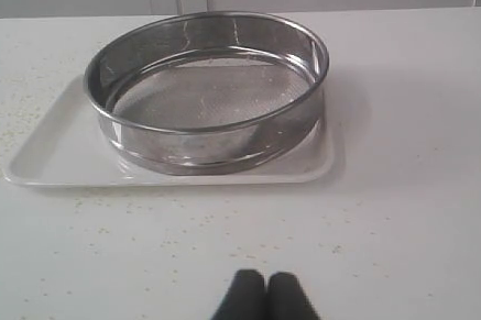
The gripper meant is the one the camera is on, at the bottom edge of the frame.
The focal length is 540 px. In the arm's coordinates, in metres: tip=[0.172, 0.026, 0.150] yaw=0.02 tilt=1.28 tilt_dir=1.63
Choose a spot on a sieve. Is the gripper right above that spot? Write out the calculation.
Sieve: at (204, 136)
Where the gripper would land: below the picture
Offset right in the picture ≈ -0.054 m
Offset up in the picture ≈ 0.239 m
Picture right, in the arm's axes = (cos(yaw), sin(yaw)) = (cos(0.02), sin(0.02)) = (1.000, 0.020)
Picture up, in the arm's axes = (-sin(yaw), cos(yaw)) = (-0.020, 1.000)
Move = offset right * picture right + offset up * picture up = -0.054 * (1.000, 0.020) + 0.239 * (-0.020, 1.000) = (-0.059, 0.238) m
Target = tip + move = (0.172, 0.026) + (-0.059, 0.238) = (0.113, 0.264) m
Length of the move = sqrt((-0.059)^2 + 0.238^2) = 0.245 m
Lined up (within 0.02 m)? 0.245 >= 0.02, so no
